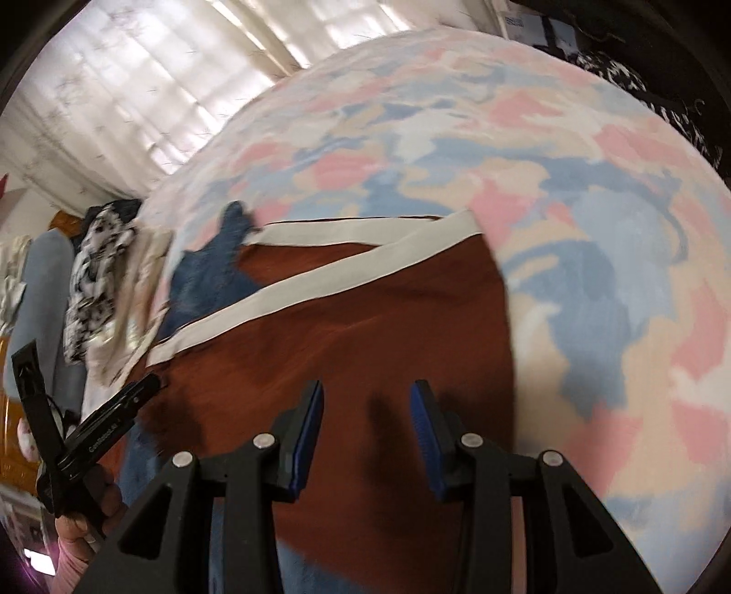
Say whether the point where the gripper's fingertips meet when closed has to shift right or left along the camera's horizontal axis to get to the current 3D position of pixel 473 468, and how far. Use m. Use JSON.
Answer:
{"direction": "right", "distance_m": 0.029}

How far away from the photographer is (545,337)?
0.14m

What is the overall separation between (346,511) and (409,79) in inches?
22.15

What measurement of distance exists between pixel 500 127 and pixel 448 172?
9.4cm

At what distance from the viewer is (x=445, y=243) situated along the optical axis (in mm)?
190

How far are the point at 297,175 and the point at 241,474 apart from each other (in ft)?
1.22

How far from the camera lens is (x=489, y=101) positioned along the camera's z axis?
0.25 metres

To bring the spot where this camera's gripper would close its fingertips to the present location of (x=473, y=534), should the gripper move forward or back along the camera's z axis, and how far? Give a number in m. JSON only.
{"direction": "back", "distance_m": 0.086}

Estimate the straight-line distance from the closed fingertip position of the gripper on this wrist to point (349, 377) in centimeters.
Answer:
5.3

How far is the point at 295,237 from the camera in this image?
10.75 inches

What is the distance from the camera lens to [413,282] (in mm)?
192

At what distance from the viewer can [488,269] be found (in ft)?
0.56

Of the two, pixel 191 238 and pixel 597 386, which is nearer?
pixel 597 386

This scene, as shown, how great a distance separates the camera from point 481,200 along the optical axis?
204 mm

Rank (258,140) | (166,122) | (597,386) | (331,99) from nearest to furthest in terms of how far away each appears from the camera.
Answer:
(597,386)
(331,99)
(258,140)
(166,122)

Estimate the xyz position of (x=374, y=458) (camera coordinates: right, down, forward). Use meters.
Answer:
(0.005, 0.084, 0.150)

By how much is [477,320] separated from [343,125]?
0.36 meters

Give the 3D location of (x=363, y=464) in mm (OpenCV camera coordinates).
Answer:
(-1, 89, 150)

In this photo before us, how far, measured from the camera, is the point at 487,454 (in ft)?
0.23

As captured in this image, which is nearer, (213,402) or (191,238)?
(213,402)

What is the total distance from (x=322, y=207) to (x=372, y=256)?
0.12 meters

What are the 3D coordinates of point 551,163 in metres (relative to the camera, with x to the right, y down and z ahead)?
(0.166, -0.135, 0.182)

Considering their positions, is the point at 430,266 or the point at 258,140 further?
the point at 258,140

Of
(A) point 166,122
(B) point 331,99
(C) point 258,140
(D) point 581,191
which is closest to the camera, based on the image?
(D) point 581,191

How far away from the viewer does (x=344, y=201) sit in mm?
275

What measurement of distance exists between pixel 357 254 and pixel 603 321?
18.8 cm

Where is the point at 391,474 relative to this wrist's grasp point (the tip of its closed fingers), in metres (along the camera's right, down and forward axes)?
(0.013, 0.054, 0.012)
